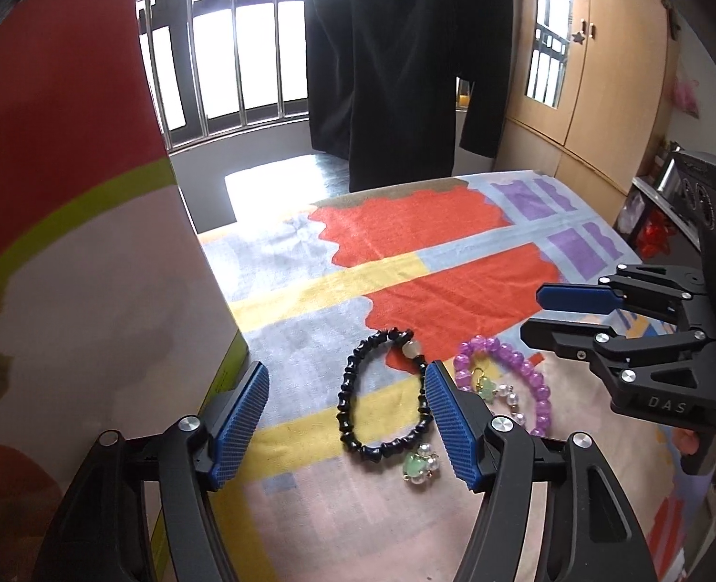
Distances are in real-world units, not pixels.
### Can you measure point x=264, y=361 to point x=460, y=156? A rough figure will do. Tell me briefly.
Roughly 52 in in a straight line.

### Which sits further from the lens, point x=460, y=156 or point x=264, y=361? Tell me briefly.
Point x=460, y=156, it's more distant.

### Which has more distance from the camera: point x=427, y=177 or point x=354, y=475? Tell me briefly.
My answer is point x=427, y=177.

### camera to point x=436, y=101 distance pls
A rough figure will do. Tell me briefly.
Close to 18 in.

### distance from camera to point x=216, y=366? A rough figure will do. Tell me briefly.
Estimated at 5 in.

### Point x=238, y=206 is how far from the camera? A rough figure will do. Tell me briefly.
It's about 25 in away.

